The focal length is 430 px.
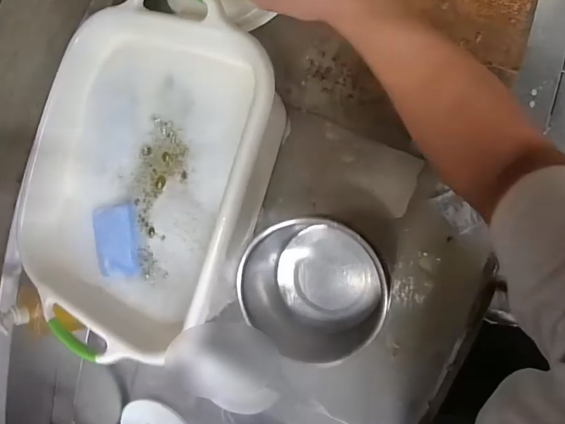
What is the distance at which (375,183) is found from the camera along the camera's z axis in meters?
0.549

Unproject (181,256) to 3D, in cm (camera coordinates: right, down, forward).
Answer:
(-13.0, 6.0, 54.6)

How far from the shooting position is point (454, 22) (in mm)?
496

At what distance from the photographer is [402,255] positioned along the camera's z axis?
53.0cm

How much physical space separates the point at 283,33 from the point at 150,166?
270 mm

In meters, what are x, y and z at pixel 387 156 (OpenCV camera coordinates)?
(0.136, -0.071, 0.548)

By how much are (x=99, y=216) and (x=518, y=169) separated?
52.3 cm

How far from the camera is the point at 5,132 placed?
0.512 meters

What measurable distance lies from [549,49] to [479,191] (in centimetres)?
29.6

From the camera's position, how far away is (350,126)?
1.841 feet

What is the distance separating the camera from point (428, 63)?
0.324m

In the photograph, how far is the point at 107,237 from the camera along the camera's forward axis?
0.570 m

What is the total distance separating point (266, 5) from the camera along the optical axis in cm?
39.3

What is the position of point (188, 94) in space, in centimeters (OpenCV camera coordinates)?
(-12.1, -14.3, 52.1)

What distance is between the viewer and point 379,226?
0.543m
